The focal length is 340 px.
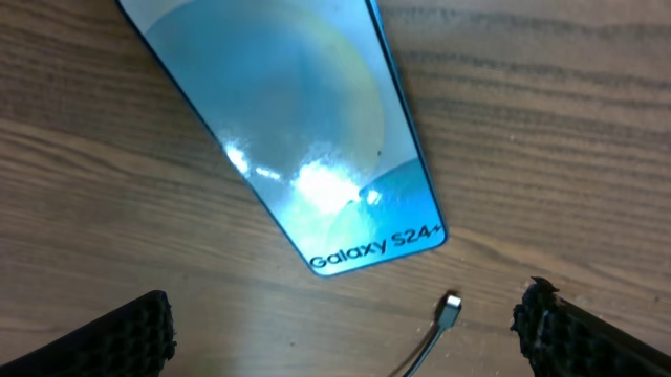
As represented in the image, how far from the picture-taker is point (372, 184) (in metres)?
0.147

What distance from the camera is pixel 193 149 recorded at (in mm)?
148

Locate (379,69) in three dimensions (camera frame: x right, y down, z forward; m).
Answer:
(0.015, -0.041, 0.117)

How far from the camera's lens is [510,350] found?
0.253 meters

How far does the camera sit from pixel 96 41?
0.398ft

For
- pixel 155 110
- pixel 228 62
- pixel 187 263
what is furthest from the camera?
pixel 187 263

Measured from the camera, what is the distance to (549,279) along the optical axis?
0.665 ft

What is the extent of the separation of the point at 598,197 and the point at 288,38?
162 mm

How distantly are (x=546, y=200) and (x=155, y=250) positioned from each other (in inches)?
8.15

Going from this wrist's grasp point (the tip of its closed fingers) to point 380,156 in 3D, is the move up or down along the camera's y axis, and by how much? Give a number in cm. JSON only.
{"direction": "up", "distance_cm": 4.7}

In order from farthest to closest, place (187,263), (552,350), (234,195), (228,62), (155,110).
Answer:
(187,263)
(234,195)
(155,110)
(228,62)
(552,350)

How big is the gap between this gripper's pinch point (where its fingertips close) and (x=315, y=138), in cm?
6.6

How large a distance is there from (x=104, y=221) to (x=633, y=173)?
260 millimetres

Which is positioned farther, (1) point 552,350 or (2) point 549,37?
(2) point 549,37

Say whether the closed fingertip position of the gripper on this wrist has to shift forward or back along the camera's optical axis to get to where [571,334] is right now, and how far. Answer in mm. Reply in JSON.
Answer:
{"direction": "back", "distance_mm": 24}

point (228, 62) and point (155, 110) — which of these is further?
point (155, 110)

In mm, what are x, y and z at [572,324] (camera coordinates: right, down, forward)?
(51, 29, 73)

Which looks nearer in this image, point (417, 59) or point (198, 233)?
point (417, 59)

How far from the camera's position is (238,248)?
0.187 m

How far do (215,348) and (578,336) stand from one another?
245 millimetres

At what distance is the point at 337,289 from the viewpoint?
20.8 cm

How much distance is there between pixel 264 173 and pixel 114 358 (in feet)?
0.280

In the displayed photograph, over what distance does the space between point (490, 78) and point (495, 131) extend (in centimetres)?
2.4

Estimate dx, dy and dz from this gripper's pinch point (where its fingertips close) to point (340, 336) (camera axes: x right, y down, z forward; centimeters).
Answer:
(0.4, 7.1, 14.6)

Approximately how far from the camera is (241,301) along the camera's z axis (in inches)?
8.50

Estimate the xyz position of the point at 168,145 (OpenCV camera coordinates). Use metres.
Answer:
(-0.073, -0.019, 0.147)

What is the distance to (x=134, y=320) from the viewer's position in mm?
79
